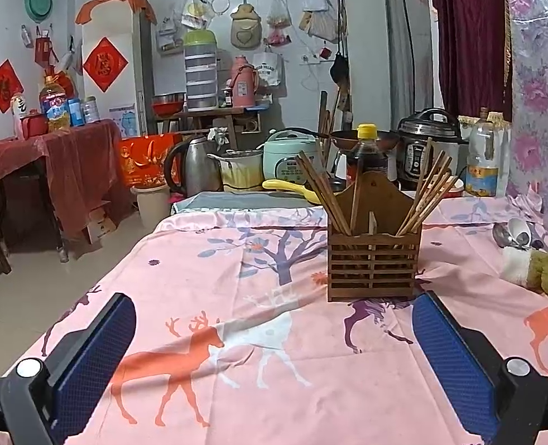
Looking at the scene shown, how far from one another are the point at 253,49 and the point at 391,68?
3.566 ft

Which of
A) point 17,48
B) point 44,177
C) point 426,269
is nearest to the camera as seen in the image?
point 426,269

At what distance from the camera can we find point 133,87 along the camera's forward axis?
2.348 metres

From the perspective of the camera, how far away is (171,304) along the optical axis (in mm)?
550

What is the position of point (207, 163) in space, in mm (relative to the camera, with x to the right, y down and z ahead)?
(-243, -216, 1233)

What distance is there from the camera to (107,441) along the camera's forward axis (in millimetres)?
289

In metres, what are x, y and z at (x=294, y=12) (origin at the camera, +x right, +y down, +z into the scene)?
(0.159, -1.642, 2.333)

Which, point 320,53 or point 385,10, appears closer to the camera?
point 385,10

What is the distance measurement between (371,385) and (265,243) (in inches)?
17.09

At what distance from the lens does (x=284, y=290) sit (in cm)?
57.3

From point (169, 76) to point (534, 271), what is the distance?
284.6cm

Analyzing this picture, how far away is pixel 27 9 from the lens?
1.969 m

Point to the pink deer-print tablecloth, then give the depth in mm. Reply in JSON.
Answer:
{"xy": [273, 377], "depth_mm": 400}

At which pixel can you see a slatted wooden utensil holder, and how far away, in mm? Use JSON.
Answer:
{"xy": [373, 265], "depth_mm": 519}

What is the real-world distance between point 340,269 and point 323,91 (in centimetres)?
233.4

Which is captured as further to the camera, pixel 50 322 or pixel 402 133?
pixel 50 322

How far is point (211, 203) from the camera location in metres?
1.073

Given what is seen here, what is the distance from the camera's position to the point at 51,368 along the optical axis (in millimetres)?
71

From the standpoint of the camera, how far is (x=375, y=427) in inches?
12.19
